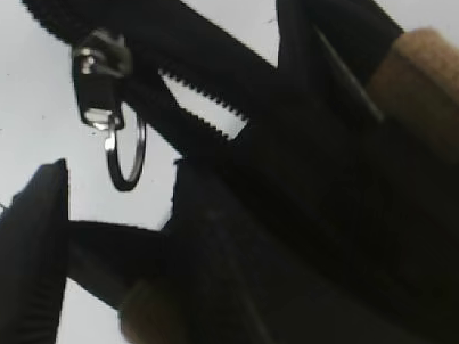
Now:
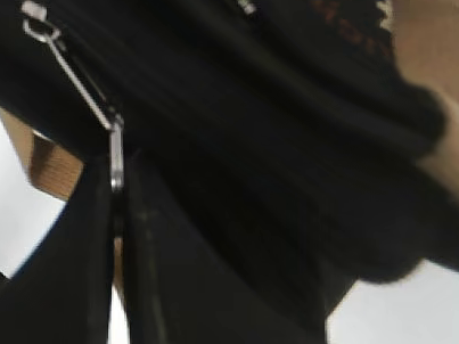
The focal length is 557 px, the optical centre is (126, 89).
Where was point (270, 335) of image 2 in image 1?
on the gripper
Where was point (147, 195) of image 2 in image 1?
on the gripper
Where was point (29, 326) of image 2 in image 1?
on the gripper
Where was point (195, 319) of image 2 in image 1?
on the gripper
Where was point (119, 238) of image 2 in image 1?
on the gripper
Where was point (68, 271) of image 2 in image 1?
on the gripper
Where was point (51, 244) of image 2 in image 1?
on the gripper
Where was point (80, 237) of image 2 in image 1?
on the gripper
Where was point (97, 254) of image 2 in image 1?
on the gripper
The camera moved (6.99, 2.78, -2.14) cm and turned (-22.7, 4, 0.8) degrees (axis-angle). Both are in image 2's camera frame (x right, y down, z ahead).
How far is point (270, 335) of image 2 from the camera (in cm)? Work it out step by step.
In image 1: it moves with the camera, so can't triangulate
Depth ≈ 6.3 cm
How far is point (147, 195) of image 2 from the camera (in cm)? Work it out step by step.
In image 1: it moves with the camera, so can't triangulate
Depth ≈ 10.0 cm
